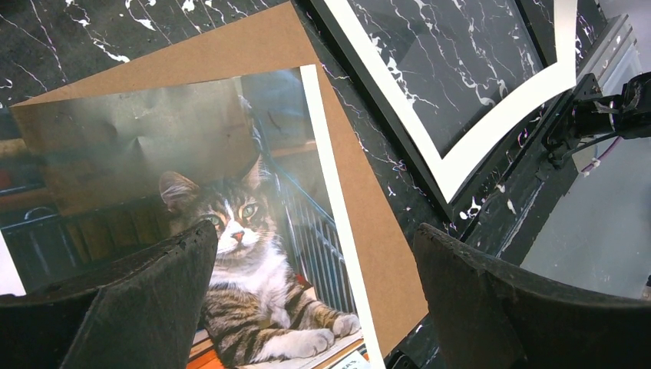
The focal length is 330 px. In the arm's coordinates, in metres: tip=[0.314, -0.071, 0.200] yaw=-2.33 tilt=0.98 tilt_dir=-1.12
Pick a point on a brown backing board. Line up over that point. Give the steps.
Brown backing board: pixel (261, 44)
Going straight down, the gripper lands at: (225, 207)
Error right in the image ~ 0.032 m
Error up in the image ~ 0.159 m
Image right, in the arm's axes = (cos(yaw), sin(yaw)) = (cos(-2.33), sin(-2.33)) = (-0.688, -0.725)
Image up, in the arm's axes = (-sin(yaw), cos(yaw)) = (0.725, -0.688)
Move = error right * image right + error up * image up = 0.032 * (-0.688, -0.725) + 0.159 * (0.725, -0.688) = (0.093, -0.133) m
New position = tip + move = (0.314, -0.071) + (0.093, -0.133) = (0.407, -0.204) m
Distance to move = sqrt(0.093**2 + (-0.133)**2) = 0.162 m
Lined up before the move (within 0.02 m)? 0.162 >= 0.02, so no
